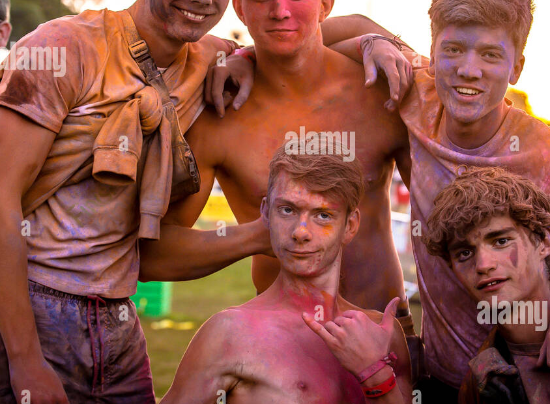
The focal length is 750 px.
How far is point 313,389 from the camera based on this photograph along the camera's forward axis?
2733mm

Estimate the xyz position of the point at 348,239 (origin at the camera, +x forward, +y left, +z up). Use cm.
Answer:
(294, -29, -15)

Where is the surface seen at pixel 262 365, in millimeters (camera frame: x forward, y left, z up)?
(2716, 44, -582)

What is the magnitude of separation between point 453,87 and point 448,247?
64 cm

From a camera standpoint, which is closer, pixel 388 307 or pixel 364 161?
pixel 388 307

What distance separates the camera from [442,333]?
3138 mm

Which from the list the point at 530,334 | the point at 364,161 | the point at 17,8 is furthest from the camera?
the point at 17,8

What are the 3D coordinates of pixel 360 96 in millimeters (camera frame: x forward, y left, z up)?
(3663, -417, 520)

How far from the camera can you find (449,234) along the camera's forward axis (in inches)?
105

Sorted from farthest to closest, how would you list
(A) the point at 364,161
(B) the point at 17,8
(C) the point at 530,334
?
(B) the point at 17,8
(A) the point at 364,161
(C) the point at 530,334

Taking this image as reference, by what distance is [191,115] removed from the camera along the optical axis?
3388mm

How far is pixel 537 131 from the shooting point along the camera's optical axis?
3024 mm

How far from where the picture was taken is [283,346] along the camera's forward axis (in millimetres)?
2774

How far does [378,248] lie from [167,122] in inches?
48.0

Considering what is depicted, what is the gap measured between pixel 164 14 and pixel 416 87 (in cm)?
118

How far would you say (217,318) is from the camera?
2.79m

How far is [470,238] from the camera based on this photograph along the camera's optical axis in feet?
8.63

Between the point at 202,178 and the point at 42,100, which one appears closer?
the point at 42,100

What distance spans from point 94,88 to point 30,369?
1.06m

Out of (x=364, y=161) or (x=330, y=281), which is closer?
(x=330, y=281)

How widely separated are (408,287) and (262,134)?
9.98 m

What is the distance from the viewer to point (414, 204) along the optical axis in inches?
126

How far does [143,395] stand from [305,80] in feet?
5.35
